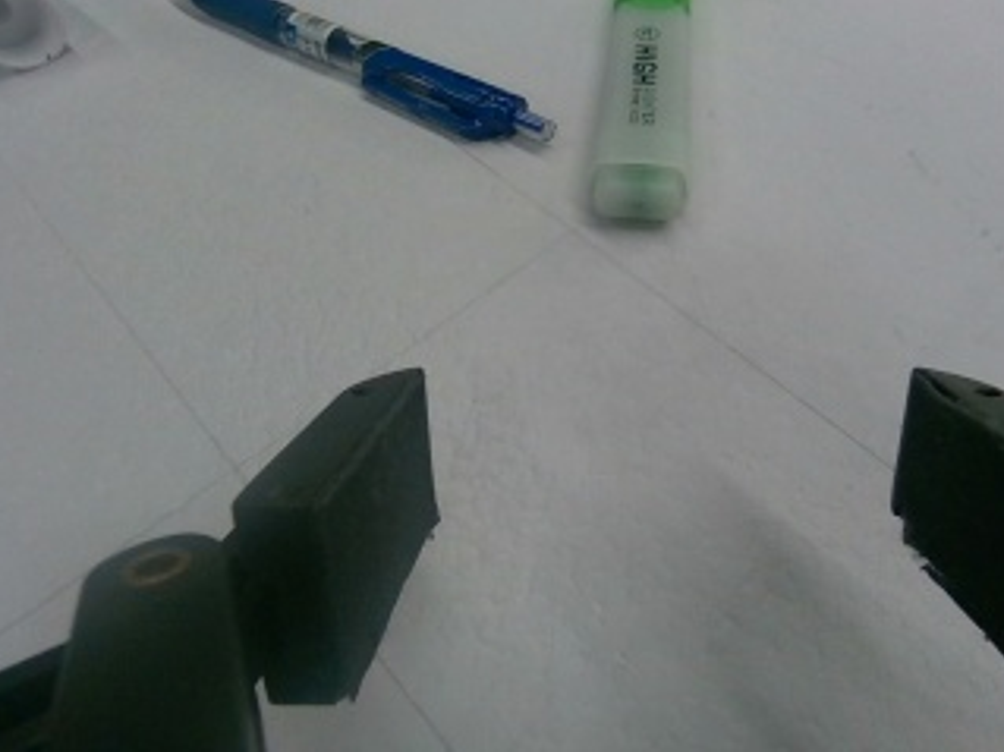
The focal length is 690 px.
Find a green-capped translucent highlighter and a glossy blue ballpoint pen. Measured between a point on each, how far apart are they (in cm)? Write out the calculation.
Green-capped translucent highlighter: pixel (646, 102), depth ≈ 17.6 cm
Glossy blue ballpoint pen: pixel (379, 67), depth ≈ 19.2 cm
Gap in the image plane ≈ 7.6 cm
Depth gap = 19.2 - 17.6 = 1.6 cm
Total distance = sqrt(gap in the image plane^2 + depth gap^2) = sqrt(7.6^2 + 1.6^2) = 7.8 cm
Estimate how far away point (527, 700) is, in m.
0.114
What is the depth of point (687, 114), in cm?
17.9
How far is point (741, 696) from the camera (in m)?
0.115
